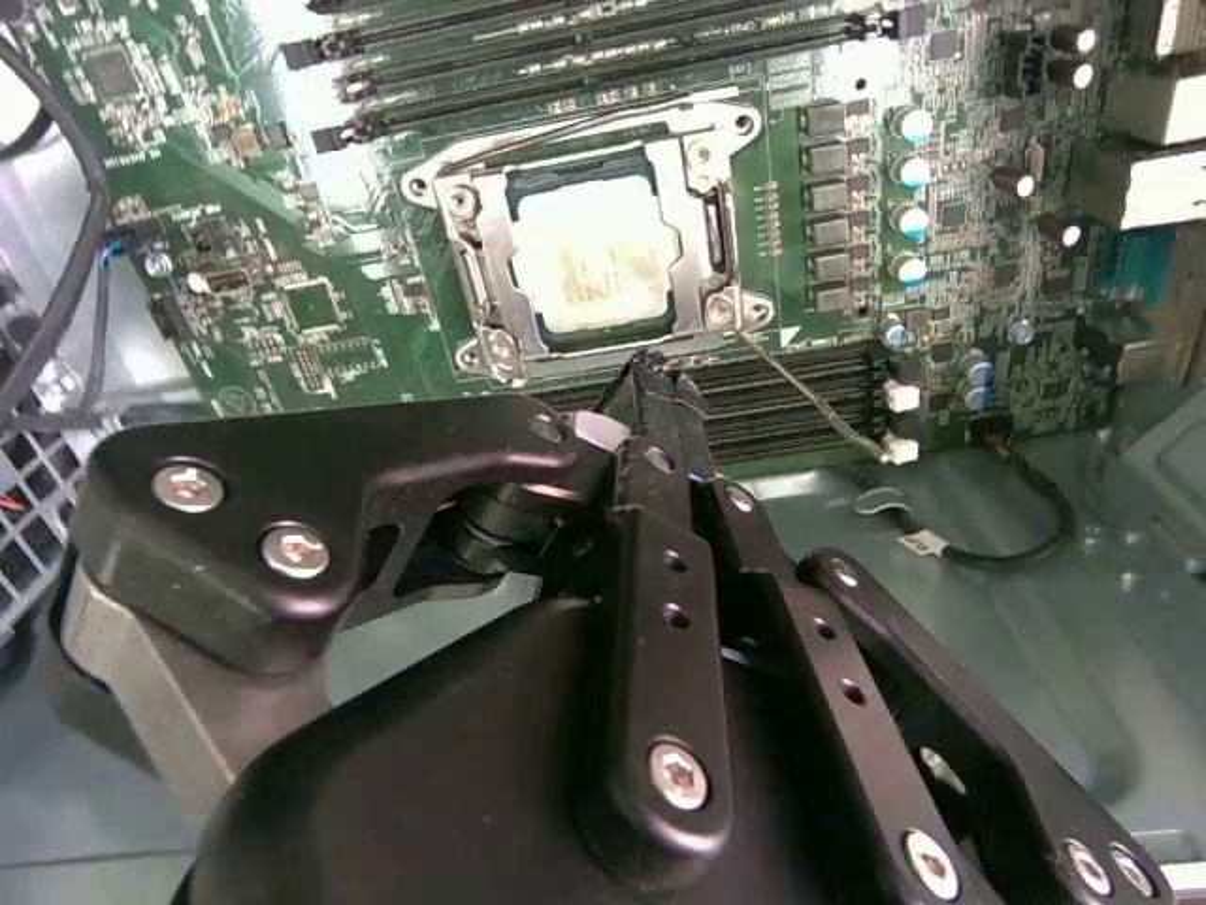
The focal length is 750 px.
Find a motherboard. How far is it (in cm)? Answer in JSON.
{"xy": [387, 198], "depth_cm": 21.9}
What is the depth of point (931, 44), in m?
0.194
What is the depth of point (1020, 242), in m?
0.221
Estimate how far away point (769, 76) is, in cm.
19.9
